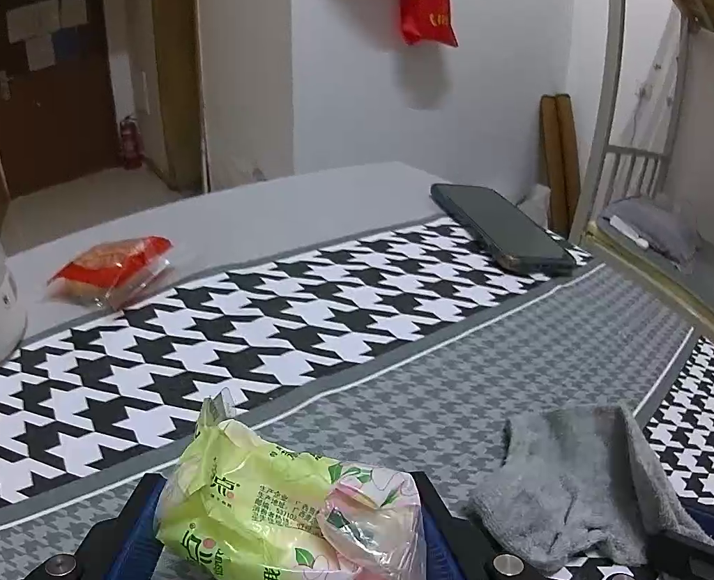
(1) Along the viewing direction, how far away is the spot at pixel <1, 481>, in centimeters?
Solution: Around 12.7 cm.
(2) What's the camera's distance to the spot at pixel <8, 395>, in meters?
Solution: About 0.168 m from the camera.
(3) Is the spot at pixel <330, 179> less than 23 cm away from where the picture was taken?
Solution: no
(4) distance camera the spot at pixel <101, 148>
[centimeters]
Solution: Its depth is about 302.9 cm.
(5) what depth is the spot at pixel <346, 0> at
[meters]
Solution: Somewhere near 1.099 m.
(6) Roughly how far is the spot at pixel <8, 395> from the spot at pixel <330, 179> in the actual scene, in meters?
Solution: Approximately 0.371 m.
